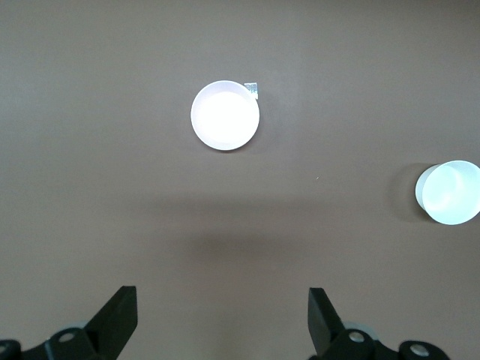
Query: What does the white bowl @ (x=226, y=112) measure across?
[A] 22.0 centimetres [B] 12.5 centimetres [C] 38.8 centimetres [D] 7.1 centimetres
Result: B
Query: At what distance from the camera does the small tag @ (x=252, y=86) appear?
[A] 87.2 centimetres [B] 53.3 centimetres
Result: B
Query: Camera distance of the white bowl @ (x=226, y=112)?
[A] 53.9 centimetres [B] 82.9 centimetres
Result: A
